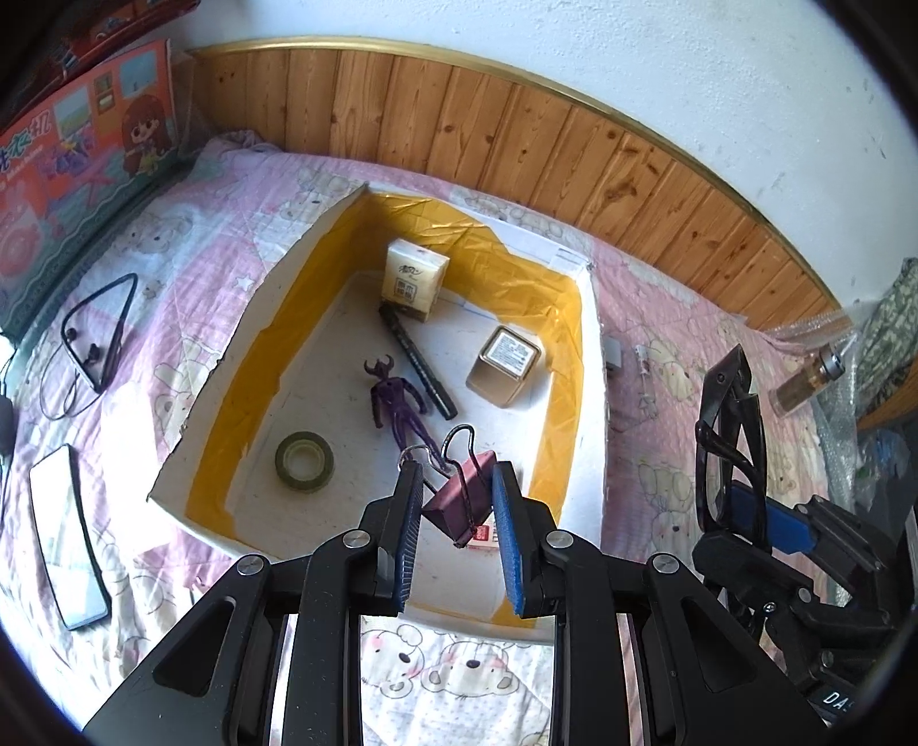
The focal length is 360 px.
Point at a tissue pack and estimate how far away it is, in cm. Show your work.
Position in the image: (413, 280)
Endpoints: (384, 269), (439, 290)
Size in pixels = √((439 − 384)² + (290 − 269)²) = 59 px
Actual size ≈ 5.6 cm
Distance from the camera = focal length × actual size / size in pixels = 360 × 5.6 / 59 = 34.2 cm
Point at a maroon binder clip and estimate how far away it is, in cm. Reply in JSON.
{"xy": [459, 502], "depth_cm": 12.1}
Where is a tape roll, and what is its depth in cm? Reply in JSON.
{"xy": [304, 461], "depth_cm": 25.7}
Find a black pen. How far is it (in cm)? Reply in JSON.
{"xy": [416, 361], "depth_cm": 32.2}
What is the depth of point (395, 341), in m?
0.342
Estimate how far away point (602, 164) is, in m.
0.453
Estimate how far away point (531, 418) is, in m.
0.334
